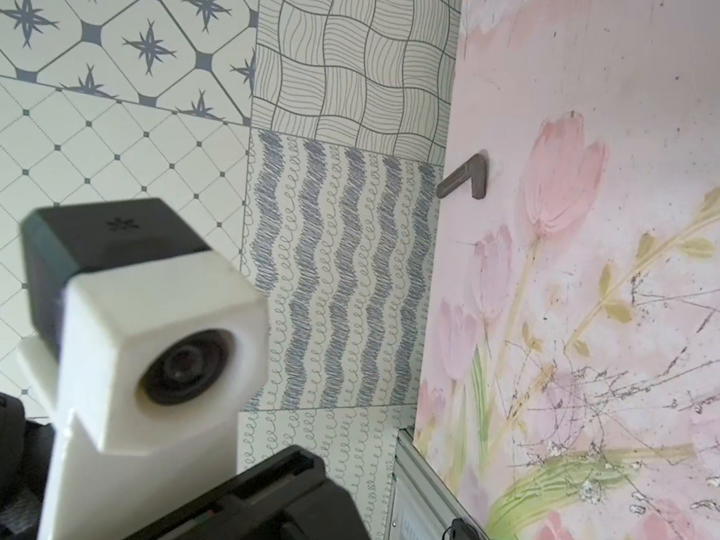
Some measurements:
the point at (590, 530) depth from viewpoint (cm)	37.5
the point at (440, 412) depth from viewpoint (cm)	64.7
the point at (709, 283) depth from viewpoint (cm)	29.5
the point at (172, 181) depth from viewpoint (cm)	64.0
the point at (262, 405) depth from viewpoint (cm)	70.5
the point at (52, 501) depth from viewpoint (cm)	12.2
